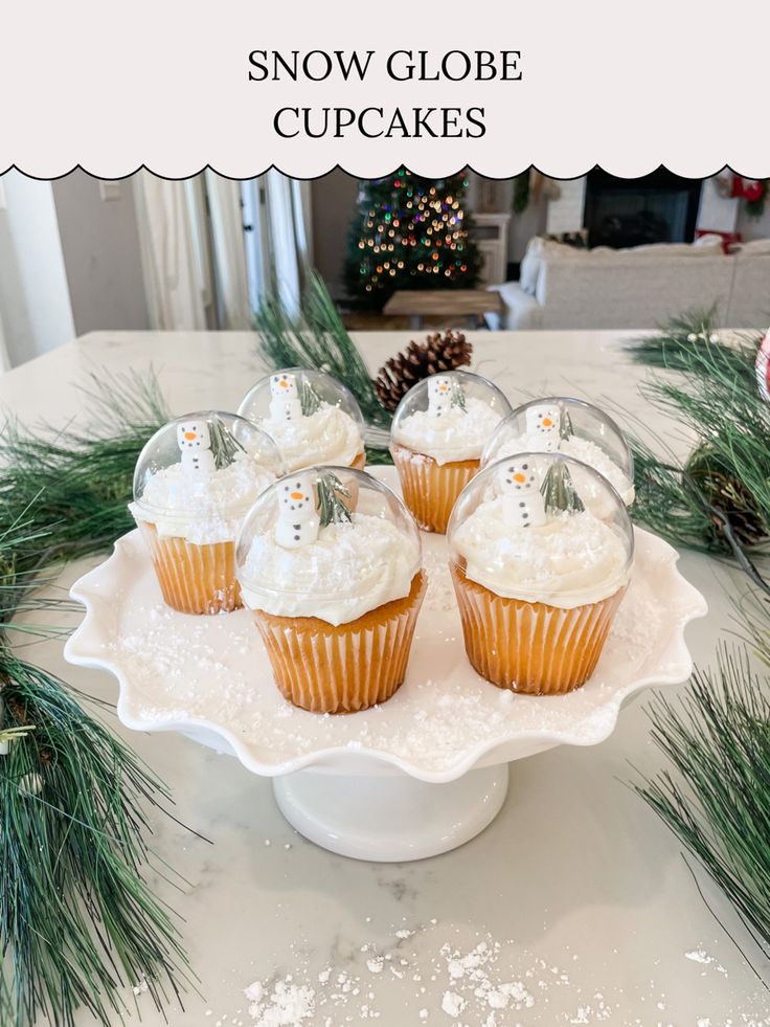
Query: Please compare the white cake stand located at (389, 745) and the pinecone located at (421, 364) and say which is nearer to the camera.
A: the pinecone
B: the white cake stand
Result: B
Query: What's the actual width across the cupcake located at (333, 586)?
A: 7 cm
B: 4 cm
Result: A
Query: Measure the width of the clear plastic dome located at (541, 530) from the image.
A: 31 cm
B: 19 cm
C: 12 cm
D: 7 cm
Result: D
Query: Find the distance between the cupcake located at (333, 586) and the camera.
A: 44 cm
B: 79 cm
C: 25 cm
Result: A
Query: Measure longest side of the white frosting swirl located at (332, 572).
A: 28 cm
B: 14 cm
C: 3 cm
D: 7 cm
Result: D
